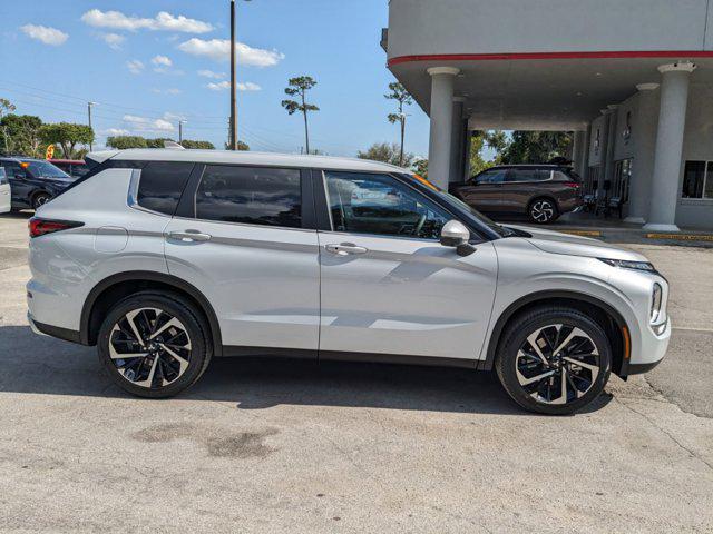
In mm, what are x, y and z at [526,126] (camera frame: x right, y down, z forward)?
(10298, -8543, 35375)

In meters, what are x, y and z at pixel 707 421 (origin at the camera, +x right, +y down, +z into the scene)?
(2.53, 1.11, 4.20)

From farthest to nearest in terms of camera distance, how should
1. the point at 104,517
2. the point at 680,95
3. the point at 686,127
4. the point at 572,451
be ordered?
the point at 686,127 > the point at 680,95 > the point at 572,451 > the point at 104,517

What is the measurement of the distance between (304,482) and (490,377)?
233cm

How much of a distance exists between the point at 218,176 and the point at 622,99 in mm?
22720

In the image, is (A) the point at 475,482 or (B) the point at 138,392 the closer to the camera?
(A) the point at 475,482

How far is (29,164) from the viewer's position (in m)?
17.8

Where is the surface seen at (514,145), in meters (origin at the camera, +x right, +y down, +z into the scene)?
(15.00, -11.61, 55.53)

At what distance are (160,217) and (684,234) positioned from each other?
1582cm

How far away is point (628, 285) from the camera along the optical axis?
4.02 m

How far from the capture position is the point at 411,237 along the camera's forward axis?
4.14 metres

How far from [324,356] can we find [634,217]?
61.3 feet

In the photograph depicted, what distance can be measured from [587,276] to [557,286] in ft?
0.70

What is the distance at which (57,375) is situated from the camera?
4785 mm

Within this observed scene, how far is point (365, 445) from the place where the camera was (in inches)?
144

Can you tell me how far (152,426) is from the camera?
3.85 metres

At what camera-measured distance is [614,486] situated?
10.6 feet

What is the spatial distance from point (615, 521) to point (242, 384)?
285 cm

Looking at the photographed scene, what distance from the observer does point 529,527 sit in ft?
9.27

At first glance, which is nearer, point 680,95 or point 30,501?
point 30,501

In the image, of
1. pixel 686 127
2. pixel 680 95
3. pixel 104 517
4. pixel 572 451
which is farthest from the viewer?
pixel 686 127

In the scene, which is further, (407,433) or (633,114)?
(633,114)

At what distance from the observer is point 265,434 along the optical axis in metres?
3.78
